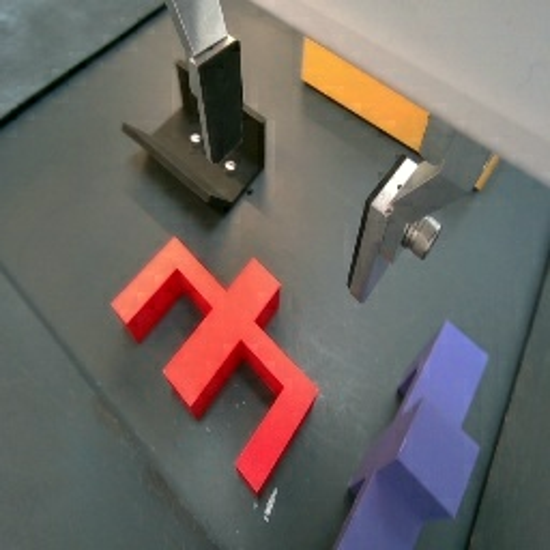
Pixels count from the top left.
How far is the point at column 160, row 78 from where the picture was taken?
42.7 centimetres

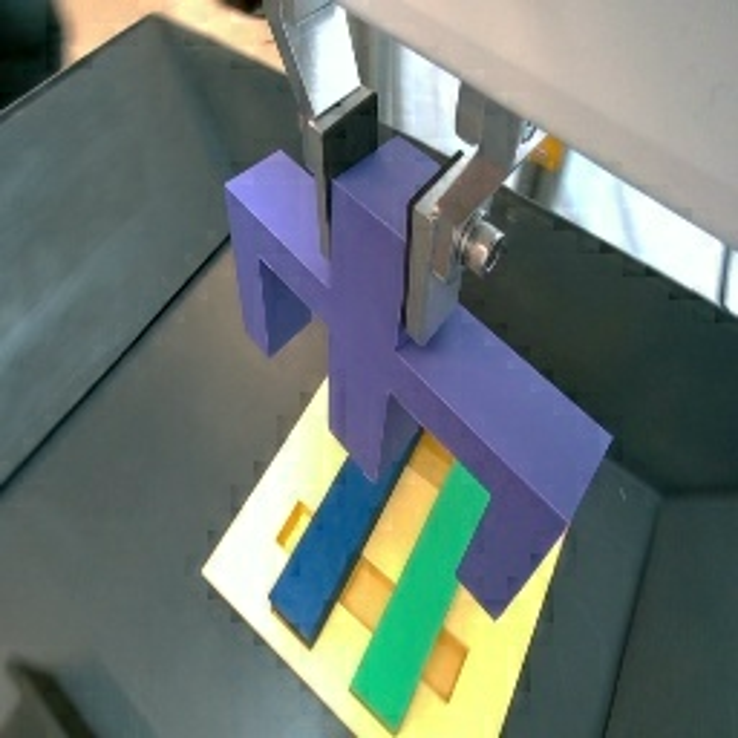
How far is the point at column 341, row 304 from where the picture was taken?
16.0 centimetres

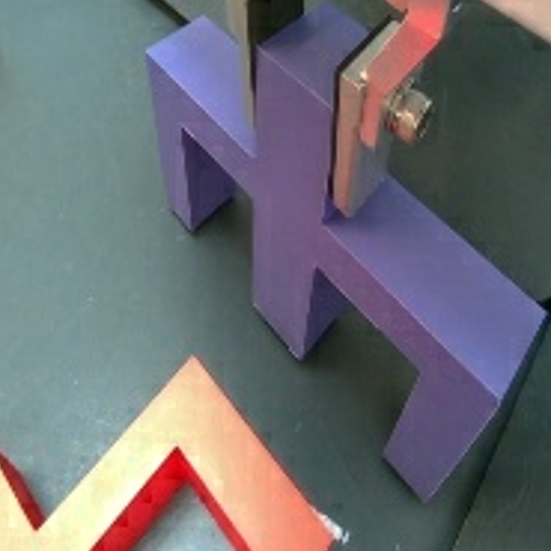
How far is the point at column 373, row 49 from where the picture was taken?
11.4 centimetres

